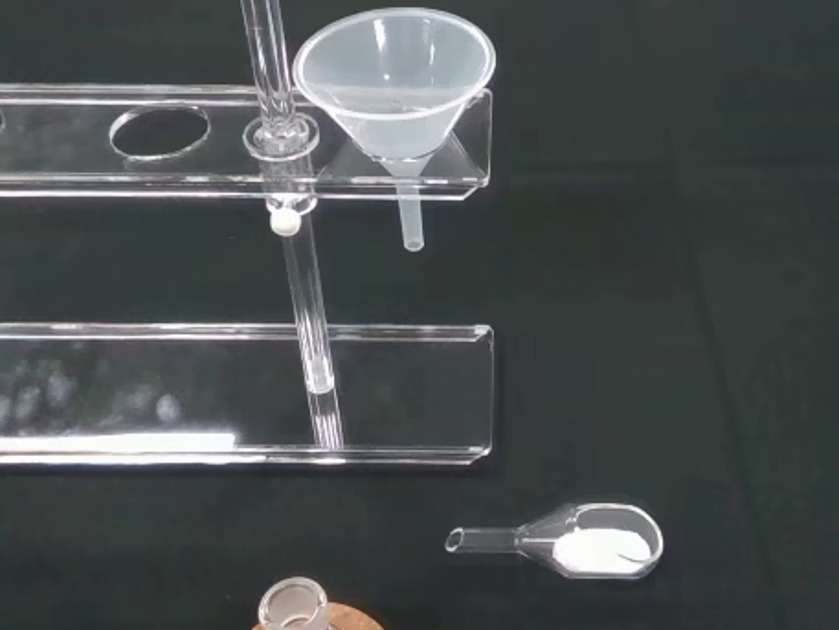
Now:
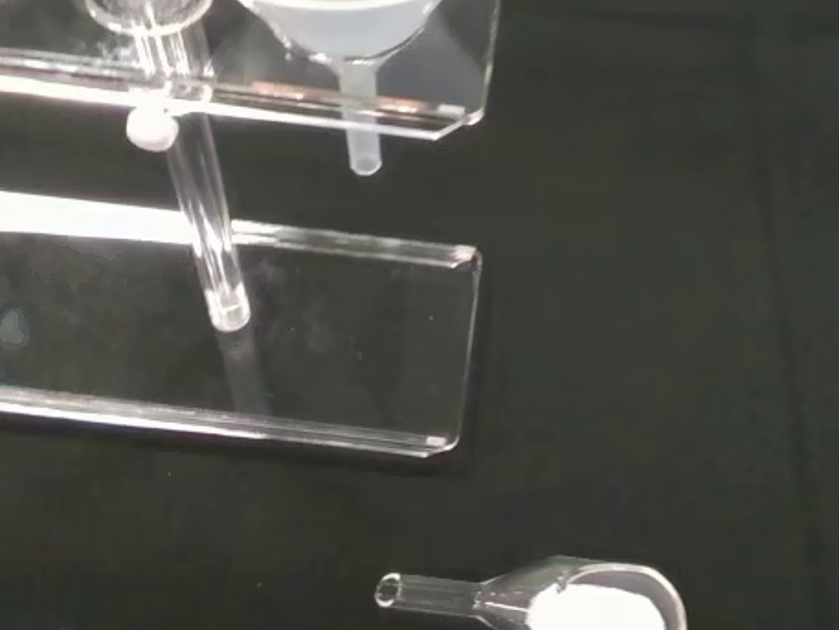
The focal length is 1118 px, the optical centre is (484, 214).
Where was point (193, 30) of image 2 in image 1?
[307, 159]
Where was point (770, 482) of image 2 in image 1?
[715, 457]
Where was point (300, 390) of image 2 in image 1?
[374, 428]
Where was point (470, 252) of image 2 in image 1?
[485, 329]
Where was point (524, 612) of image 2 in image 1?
[551, 542]
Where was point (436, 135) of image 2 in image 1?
[461, 197]
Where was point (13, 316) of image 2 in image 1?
[167, 399]
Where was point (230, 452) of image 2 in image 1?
[330, 471]
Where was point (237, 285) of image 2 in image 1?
[325, 358]
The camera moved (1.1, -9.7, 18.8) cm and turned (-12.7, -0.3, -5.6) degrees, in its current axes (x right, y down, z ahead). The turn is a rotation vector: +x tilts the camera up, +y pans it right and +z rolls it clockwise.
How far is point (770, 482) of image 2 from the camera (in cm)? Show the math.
Same point in image 1: (715, 457)
Lens distortion: small
Without the rotation = (715, 457) rotated by (12.7, 0.3, 5.6) degrees = (703, 227)
Shift in y = 227 − 482 = -255 px
Pixels from centre = 227 − 214 = 13 px
Depth = (focal length × move down − pixels from centre × move ahead) ÷ shift = (1118 × (-9.7) − 13 × 18.8) ÷ (-255) = (-10844.6 − 244.4) ÷ (-255) = -11089 ÷ (-255) = 43.5 cm
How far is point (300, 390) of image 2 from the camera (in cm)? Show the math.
Same point in image 1: (374, 428)
Lens distortion: small
Without the rotation = (374, 428) rotated by (12.7, 0.3, 5.6) degrees = (374, 167)
Shift in y = 167 − 390 = -223 px
Pixels from centre = 167 − 214 = -47 px
Depth = (focal length × move down − pixels from centre × move ahead) ÷ shift = (1118 × (-9.7) − (-47) × 18.8) ÷ (-223) = (-10844.6 − (-883.6)) ÷ (-223) = -9961 ÷ (-223) = 44.7 cm
